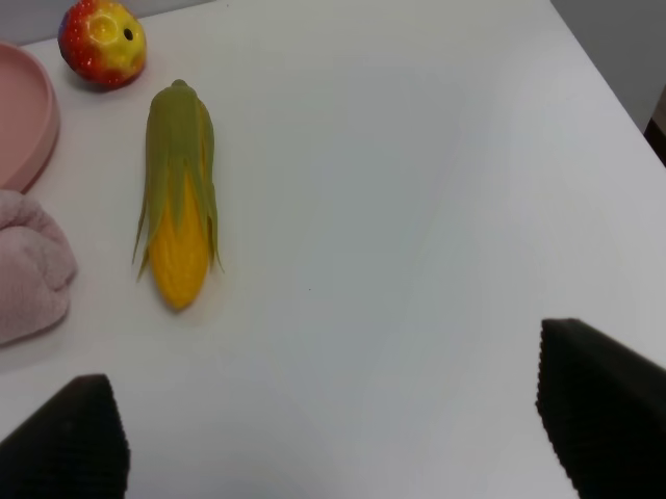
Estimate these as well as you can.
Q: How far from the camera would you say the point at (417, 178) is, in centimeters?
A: 41.4 centimeters
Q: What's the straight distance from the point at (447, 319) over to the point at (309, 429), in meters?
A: 0.097 meters
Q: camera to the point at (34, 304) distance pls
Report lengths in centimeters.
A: 33.6 centimeters
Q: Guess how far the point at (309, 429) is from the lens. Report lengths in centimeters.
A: 32.1 centimeters
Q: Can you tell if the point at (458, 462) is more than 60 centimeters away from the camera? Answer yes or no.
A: no
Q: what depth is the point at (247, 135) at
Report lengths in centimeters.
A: 46.0 centimeters
